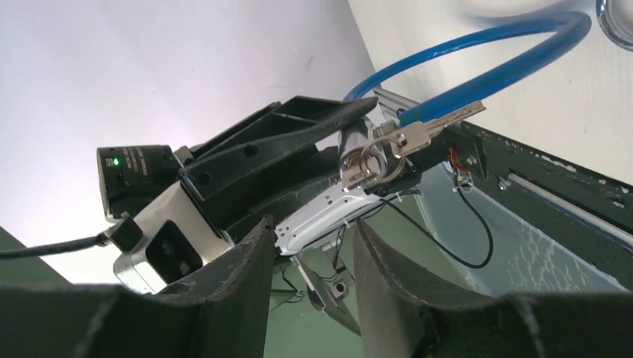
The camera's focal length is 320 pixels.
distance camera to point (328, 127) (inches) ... 7.3
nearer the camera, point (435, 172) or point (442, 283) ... point (442, 283)
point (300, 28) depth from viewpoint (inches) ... 27.6
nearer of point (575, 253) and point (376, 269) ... point (376, 269)
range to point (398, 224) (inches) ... 40.6
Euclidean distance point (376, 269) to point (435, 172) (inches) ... 25.0
